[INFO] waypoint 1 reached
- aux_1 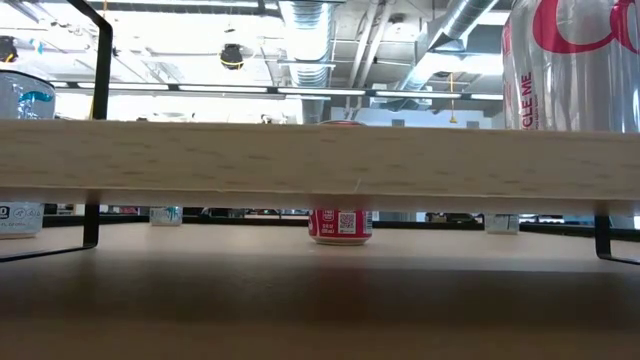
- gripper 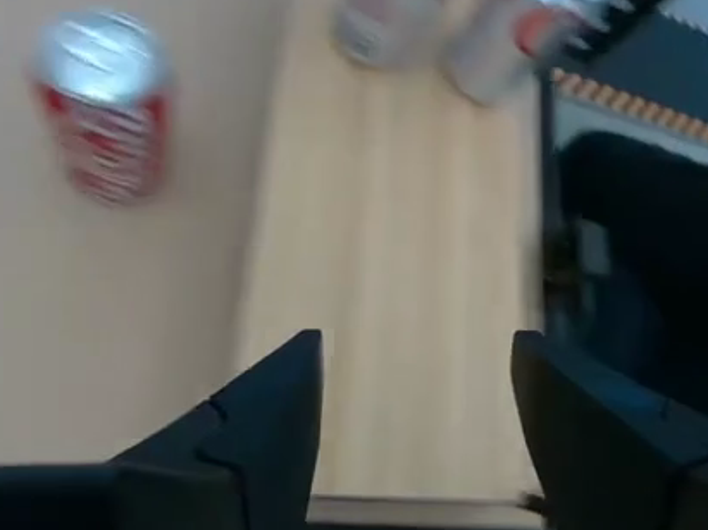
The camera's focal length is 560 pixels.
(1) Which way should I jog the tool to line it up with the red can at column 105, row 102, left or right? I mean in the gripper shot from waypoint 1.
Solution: left
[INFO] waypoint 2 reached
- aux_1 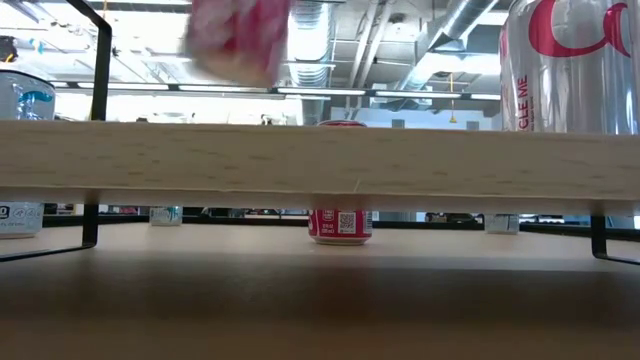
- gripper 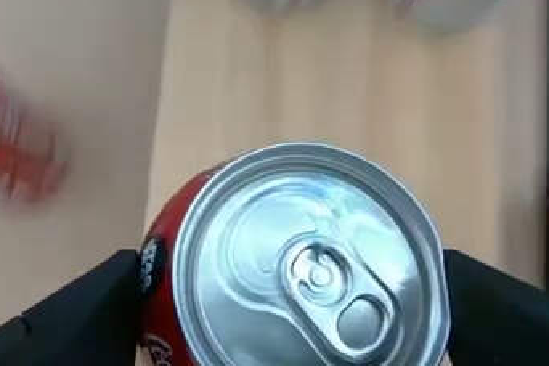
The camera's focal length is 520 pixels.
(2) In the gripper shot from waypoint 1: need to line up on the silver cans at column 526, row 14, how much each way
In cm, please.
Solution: right by 8.8 and up by 8.1
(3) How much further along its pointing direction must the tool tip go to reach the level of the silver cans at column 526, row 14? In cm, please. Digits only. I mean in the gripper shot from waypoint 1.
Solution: 28.0
